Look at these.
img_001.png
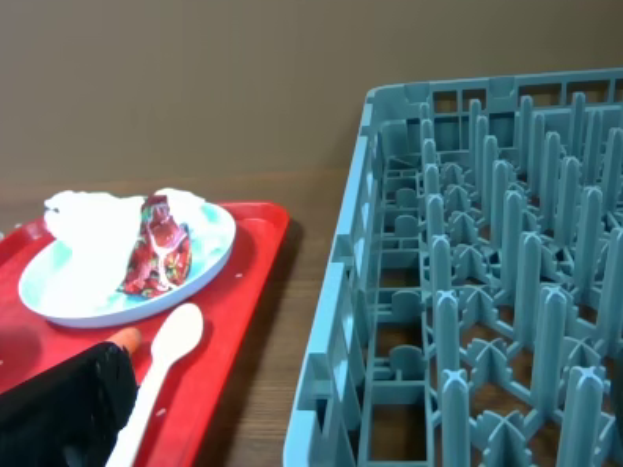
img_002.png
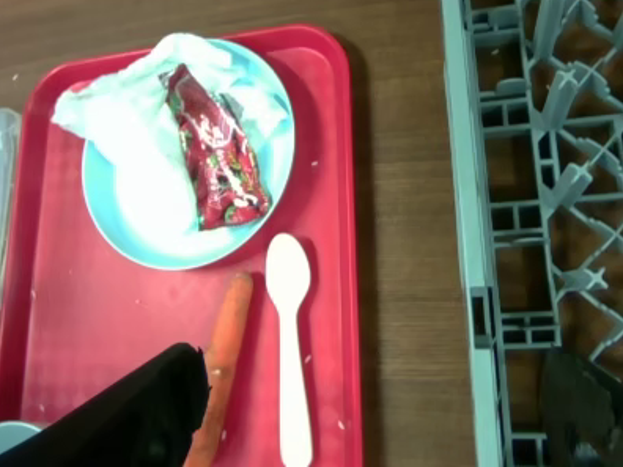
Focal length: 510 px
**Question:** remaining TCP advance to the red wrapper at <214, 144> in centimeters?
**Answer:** 29.2 centimetres

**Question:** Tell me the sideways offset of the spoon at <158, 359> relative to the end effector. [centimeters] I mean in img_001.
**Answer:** left by 14.7 centimetres

